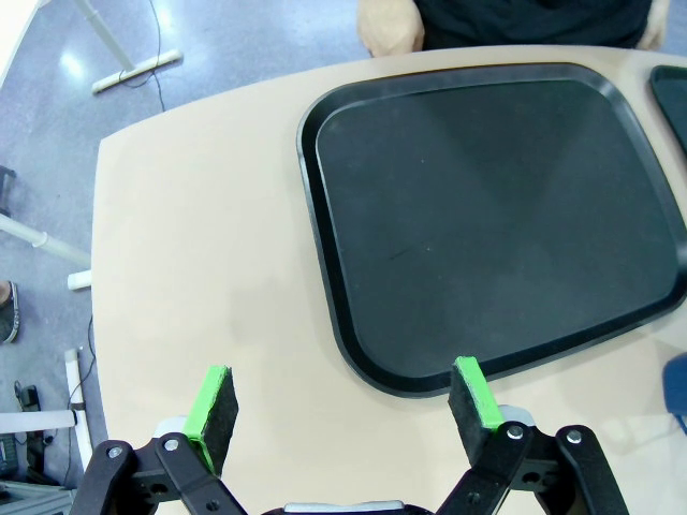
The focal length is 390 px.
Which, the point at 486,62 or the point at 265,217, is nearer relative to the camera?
the point at 265,217

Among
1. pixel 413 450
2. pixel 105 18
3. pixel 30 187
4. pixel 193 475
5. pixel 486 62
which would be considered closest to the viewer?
pixel 193 475

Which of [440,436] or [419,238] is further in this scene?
[419,238]

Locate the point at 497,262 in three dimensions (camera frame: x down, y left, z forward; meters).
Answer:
(-0.001, -0.119, 0.284)

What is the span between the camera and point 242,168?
0.32 metres

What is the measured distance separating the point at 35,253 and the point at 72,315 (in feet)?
1.30

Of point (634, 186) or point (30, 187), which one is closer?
point (634, 186)

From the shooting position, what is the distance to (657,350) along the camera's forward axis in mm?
256

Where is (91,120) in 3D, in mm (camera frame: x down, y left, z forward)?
(-664, 1164, 1453)

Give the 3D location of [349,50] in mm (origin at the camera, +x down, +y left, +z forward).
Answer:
(-852, -26, 1398)

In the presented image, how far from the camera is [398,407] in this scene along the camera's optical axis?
0.27 meters

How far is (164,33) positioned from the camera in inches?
60.86

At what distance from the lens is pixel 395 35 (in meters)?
0.38

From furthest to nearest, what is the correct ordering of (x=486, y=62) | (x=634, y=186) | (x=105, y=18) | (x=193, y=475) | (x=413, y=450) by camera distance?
(x=105, y=18) > (x=486, y=62) > (x=634, y=186) > (x=413, y=450) > (x=193, y=475)

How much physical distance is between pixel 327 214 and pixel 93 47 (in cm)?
223.3

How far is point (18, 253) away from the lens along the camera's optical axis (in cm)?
132.5

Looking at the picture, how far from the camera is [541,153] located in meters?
0.30

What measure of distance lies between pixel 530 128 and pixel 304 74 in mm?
221

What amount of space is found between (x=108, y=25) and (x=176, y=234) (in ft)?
7.37

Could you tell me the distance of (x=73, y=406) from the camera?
3.647 feet

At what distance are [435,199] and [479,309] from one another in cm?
9.3

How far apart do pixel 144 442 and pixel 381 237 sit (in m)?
0.26

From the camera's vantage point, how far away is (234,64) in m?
1.43
